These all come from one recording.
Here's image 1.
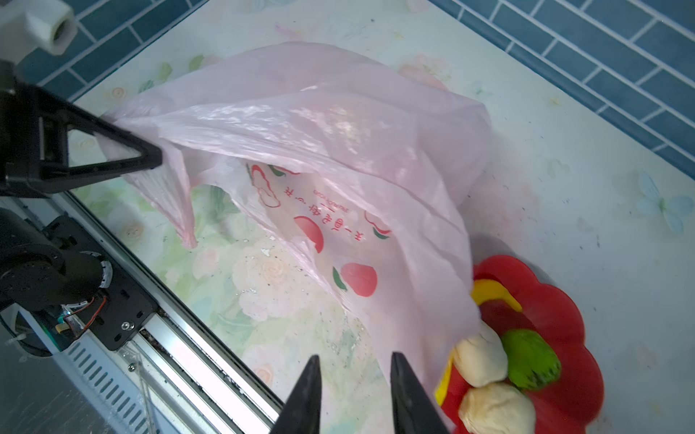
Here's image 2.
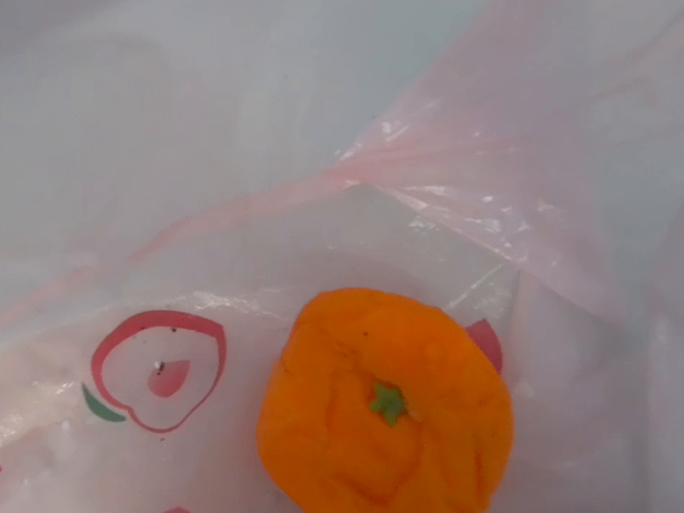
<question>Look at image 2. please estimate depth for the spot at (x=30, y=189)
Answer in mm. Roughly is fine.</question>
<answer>198 mm</answer>
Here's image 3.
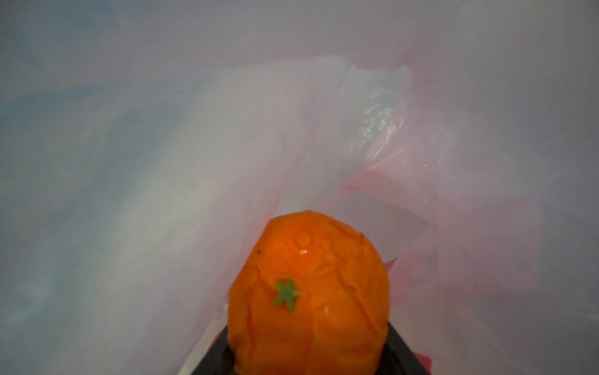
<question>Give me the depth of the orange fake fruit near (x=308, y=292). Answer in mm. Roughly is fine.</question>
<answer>70 mm</answer>
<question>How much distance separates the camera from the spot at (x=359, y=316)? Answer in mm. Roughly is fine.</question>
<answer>69 mm</answer>
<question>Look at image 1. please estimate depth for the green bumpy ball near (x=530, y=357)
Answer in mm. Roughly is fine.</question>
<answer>297 mm</answer>
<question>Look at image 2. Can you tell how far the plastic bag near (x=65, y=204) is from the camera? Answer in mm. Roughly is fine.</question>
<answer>196 mm</answer>
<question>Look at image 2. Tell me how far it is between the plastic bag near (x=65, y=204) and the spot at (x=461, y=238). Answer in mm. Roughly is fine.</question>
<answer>166 mm</answer>
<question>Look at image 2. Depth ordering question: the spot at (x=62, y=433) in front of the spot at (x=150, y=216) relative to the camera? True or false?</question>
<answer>true</answer>
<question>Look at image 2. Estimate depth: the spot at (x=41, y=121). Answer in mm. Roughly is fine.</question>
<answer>214 mm</answer>
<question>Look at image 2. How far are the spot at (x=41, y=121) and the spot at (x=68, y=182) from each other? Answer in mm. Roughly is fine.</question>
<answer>39 mm</answer>
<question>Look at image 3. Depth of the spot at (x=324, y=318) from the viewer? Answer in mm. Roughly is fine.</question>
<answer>67 mm</answer>
